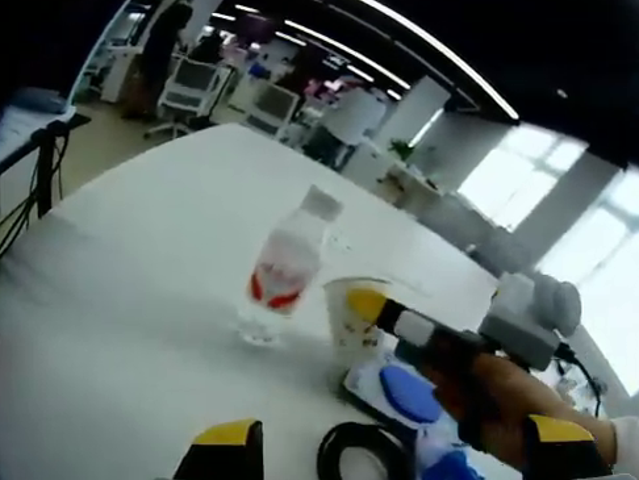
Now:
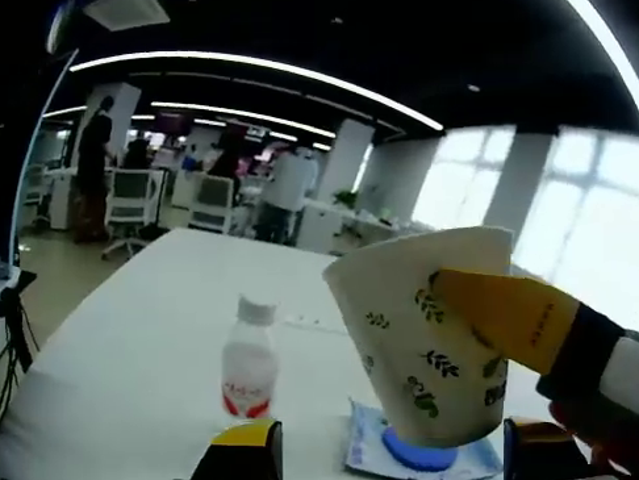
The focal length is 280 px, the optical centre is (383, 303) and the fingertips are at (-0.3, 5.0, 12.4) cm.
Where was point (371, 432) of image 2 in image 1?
[374, 363]
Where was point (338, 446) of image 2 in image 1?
[335, 366]
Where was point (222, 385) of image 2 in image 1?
[257, 268]
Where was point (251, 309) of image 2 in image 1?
[320, 201]
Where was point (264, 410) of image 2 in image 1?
[290, 303]
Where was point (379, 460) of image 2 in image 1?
[372, 392]
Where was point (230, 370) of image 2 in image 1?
[271, 253]
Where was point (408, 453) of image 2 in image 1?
[400, 395]
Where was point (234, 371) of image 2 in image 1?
[275, 255]
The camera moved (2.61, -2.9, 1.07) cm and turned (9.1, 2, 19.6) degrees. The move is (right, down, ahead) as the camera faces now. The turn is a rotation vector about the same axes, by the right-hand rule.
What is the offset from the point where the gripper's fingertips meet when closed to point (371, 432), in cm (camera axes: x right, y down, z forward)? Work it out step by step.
In image 1: (374, 363)
Lens distortion: too large to triangulate
Depth ≈ 33.1 cm
Right of the camera ≈ -1.6 cm
Down from the camera ≈ 16.4 cm
From the fingertips = (right, down, depth) - fingertips = (-1.6, 16.4, 33.1) - (-0.3, 5.0, 12.4) = (-1.3, 11.4, 20.7) cm
Between the fingers? no
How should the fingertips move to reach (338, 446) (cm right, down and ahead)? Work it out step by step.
In image 1: (335, 366)
Lens distortion: too large to triangulate
Depth ≈ 30.3 cm
Right of the camera ≈ -5.5 cm
Down from the camera ≈ 17.2 cm
From the fingertips = (right, down, depth) - fingertips = (-5.5, 17.2, 30.3) - (-0.3, 5.0, 12.4) = (-5.2, 12.2, 17.9) cm
Between the fingers? no
